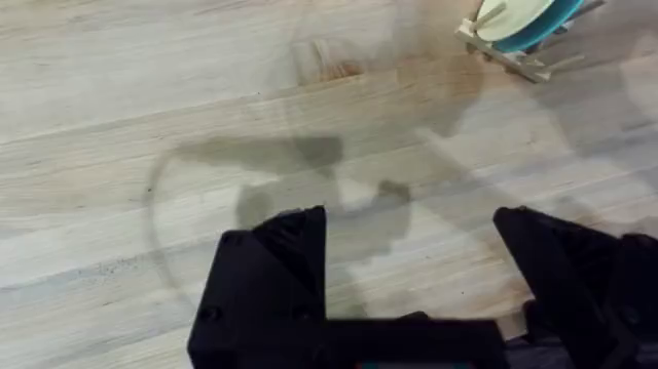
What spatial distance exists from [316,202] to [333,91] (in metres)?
0.126

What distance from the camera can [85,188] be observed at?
1.249 feet

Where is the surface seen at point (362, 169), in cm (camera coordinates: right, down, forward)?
(4.3, -2.1, 43.0)

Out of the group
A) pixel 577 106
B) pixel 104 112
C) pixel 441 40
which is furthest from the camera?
pixel 577 106

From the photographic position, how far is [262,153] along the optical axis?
410mm

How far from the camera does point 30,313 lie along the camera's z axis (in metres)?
0.379

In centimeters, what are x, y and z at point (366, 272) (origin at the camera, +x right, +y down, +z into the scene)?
(4.7, 10.0, 43.8)

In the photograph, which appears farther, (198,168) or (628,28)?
(628,28)

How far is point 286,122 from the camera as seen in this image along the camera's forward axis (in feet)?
1.353

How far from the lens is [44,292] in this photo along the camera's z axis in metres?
0.380

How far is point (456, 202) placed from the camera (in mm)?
452

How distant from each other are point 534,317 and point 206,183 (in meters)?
0.432

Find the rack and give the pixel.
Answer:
(514,56)

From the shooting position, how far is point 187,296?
405 millimetres

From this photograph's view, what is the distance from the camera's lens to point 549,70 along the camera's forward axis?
17.65 inches

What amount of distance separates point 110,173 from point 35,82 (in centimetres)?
11.1

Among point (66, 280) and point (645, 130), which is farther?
point (645, 130)

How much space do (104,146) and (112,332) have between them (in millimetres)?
195
